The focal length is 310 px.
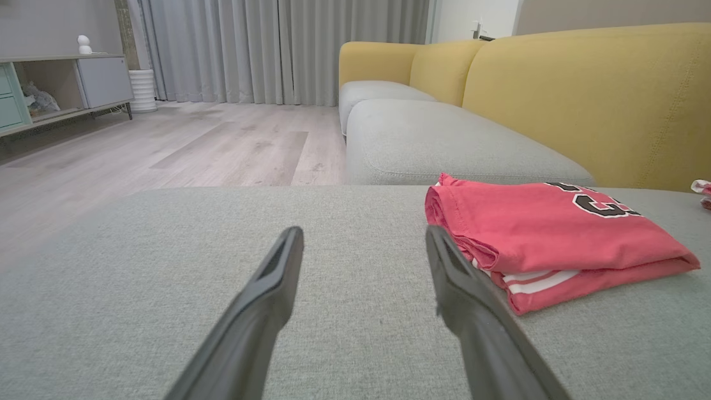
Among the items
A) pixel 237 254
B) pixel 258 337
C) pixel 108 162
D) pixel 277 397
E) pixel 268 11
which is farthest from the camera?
pixel 268 11

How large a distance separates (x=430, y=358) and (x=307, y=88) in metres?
3.655

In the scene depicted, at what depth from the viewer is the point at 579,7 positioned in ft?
4.019

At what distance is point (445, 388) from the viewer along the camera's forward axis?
0.583 ft

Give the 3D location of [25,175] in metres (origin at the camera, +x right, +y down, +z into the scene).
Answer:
(-1.538, -0.117, 1.414)

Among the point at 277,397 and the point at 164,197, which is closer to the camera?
the point at 277,397

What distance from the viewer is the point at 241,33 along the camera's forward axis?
329.4cm

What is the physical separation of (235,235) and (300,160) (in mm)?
1456

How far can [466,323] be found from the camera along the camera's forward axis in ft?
0.250

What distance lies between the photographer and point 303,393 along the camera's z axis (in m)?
0.174

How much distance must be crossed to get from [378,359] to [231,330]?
0.508 ft

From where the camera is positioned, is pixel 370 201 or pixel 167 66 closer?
pixel 370 201

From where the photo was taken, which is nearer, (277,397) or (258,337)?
(258,337)

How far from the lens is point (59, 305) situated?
0.232 m

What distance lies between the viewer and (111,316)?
8.69 inches

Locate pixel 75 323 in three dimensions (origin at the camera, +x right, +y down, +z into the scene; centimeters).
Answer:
(-20.0, 8.8, 21.5)

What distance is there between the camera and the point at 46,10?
6.666 ft

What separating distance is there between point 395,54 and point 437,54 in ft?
2.321

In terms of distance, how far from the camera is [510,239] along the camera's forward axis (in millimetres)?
269

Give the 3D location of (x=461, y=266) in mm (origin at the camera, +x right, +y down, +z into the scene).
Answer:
(30, 19, 87)

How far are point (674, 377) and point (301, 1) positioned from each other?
377.7 cm

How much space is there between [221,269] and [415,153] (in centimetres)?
53.6

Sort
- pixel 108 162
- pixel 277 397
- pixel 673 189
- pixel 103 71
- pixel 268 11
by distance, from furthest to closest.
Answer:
pixel 268 11 > pixel 103 71 > pixel 108 162 > pixel 673 189 > pixel 277 397
